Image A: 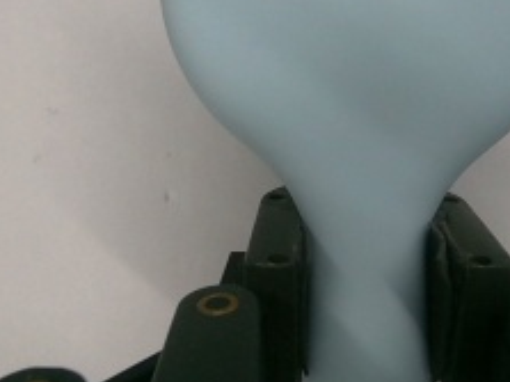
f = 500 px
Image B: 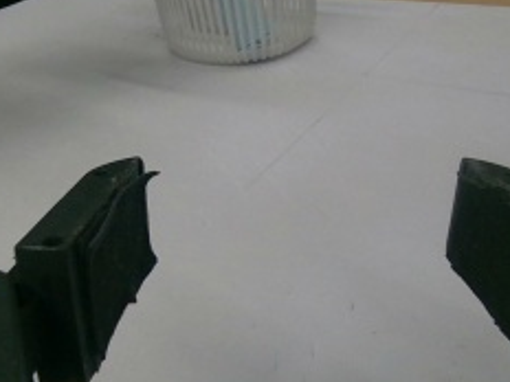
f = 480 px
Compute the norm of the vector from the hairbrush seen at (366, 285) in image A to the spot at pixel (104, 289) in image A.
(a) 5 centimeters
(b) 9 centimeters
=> b
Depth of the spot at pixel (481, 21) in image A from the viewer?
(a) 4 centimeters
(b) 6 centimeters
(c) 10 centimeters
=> b
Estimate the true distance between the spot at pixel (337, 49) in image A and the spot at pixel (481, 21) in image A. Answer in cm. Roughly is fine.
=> 2 centimeters.
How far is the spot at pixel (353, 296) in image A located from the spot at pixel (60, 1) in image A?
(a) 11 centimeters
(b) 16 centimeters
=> b
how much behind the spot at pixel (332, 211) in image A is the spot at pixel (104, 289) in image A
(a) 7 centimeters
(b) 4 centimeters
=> a
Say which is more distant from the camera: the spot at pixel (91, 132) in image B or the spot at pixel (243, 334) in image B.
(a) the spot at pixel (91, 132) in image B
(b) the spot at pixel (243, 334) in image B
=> a
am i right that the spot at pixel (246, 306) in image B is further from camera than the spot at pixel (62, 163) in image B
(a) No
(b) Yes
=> a
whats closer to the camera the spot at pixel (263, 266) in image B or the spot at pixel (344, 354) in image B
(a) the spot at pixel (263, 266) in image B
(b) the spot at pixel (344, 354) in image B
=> b
